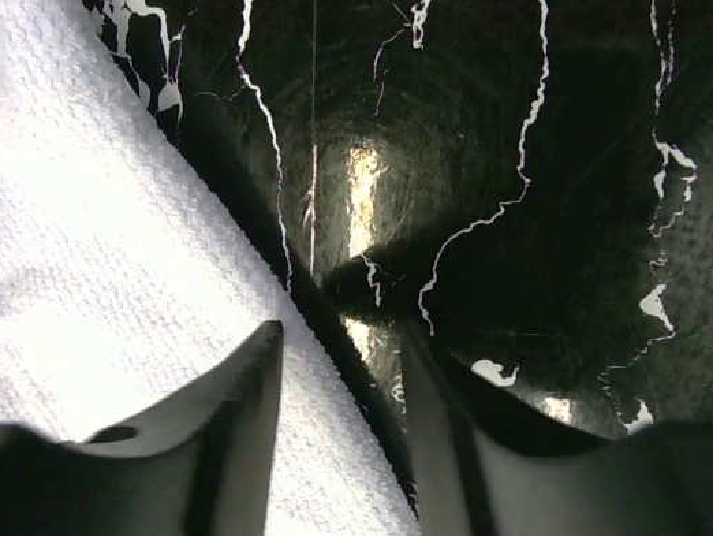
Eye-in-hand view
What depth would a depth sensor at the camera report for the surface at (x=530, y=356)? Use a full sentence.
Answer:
The surface at (x=530, y=356) lies at roughly 144 mm from the camera.
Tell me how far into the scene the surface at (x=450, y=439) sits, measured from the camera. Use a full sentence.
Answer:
In this image, the depth of the surface at (x=450, y=439) is roughly 78 mm.
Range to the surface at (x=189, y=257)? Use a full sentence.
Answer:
In camera coordinates, the surface at (x=189, y=257) has a depth of 171 mm.
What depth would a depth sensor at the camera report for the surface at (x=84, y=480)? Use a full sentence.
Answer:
From where the picture was taken, the surface at (x=84, y=480) is about 42 mm away.
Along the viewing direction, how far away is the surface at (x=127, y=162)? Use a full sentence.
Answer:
From the look of it, the surface at (x=127, y=162) is 168 mm from the camera.
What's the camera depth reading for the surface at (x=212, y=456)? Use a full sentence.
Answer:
From where the picture was taken, the surface at (x=212, y=456) is about 70 mm away.
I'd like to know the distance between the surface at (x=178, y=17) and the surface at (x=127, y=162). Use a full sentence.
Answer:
A straight line from the surface at (x=178, y=17) to the surface at (x=127, y=162) would be 47 mm long.
